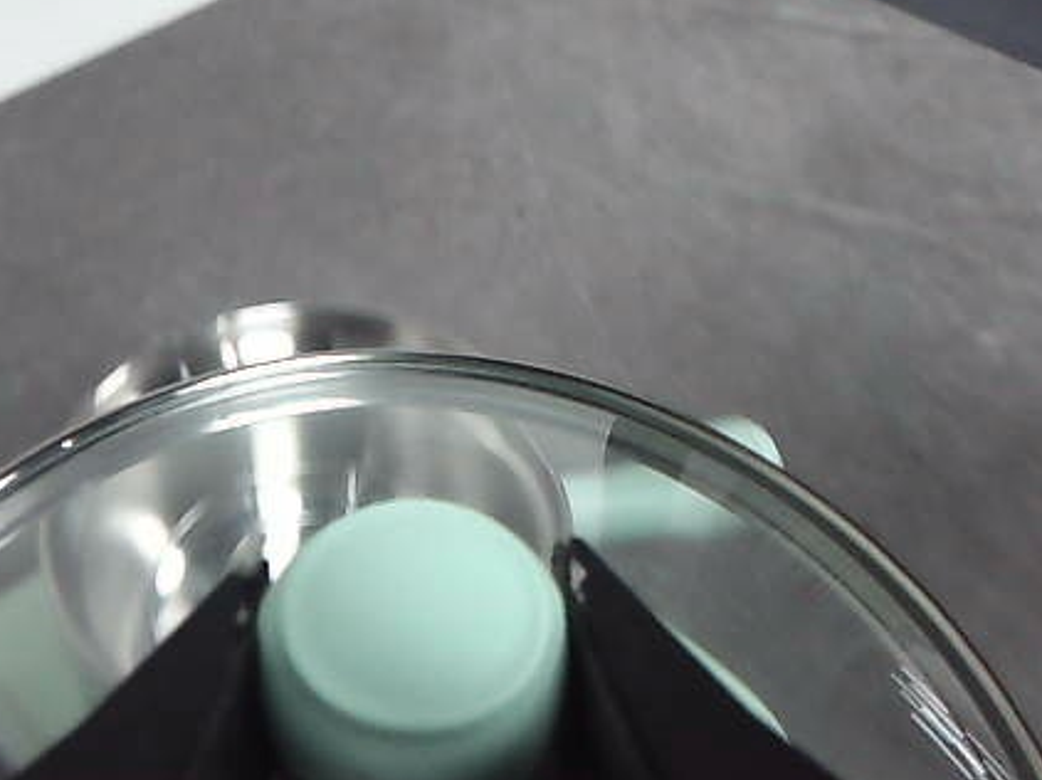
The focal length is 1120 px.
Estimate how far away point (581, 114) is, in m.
0.708
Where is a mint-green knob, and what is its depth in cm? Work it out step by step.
Location: (413, 623)
Edge pixels: (262, 672), (561, 672)
Span in the image = 561 - 262 = 299 px
Actual span ≈ 2.6 cm
Distance from the camera = focal length * actual span / span in the image = 1120 * 2.6 / 299 = 9.7 cm
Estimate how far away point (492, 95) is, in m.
0.717
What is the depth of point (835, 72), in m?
0.755
